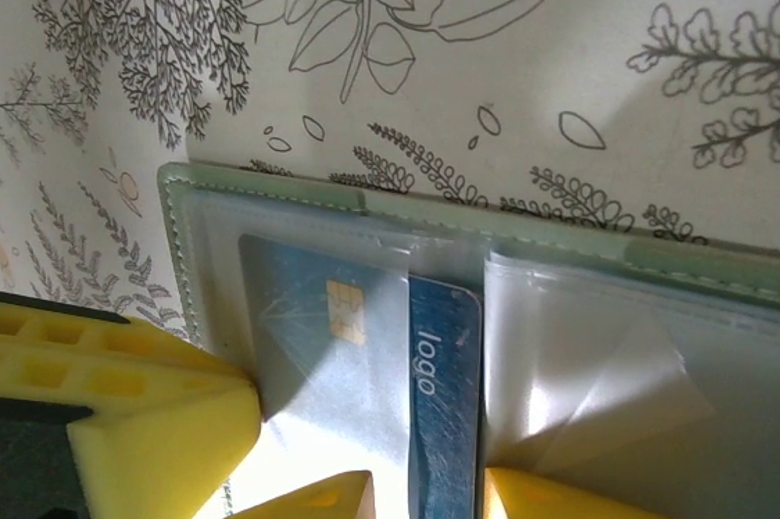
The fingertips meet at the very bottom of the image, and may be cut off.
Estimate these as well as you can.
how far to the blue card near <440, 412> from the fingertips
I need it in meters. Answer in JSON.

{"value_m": 0.014}

